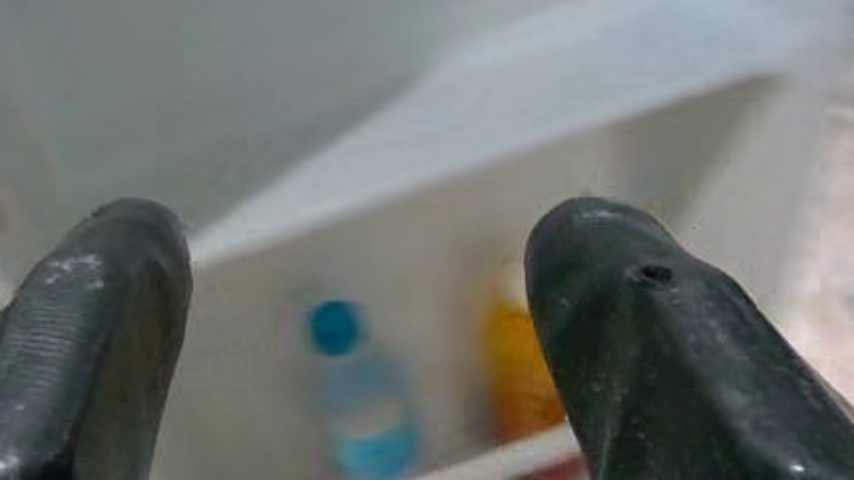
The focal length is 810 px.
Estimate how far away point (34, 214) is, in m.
0.321
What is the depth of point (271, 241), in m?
0.337
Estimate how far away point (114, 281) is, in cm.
7.4
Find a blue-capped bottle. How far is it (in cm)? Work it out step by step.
Pixel: (371, 421)
Opposite edges: (321, 401), (402, 381)
Span in pixels = √((402 - 321)² + (401 - 381)²) = 83 px
Actual span ≈ 5.0 cm
Depth = focal length × actual span / span in pixels = 810 × 5.0 / 83 = 48.8 cm
